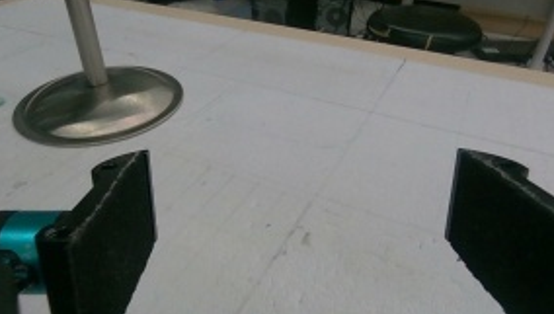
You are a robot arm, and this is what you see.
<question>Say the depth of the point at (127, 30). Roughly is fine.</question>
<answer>The camera is separated from the point at (127, 30) by 0.54 m.</answer>
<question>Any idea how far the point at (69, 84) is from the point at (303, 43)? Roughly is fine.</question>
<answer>Between the point at (69, 84) and the point at (303, 43), the distance is 0.26 m.</answer>
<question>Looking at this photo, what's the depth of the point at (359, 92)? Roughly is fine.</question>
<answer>From the lens, the point at (359, 92) is about 0.41 m away.</answer>
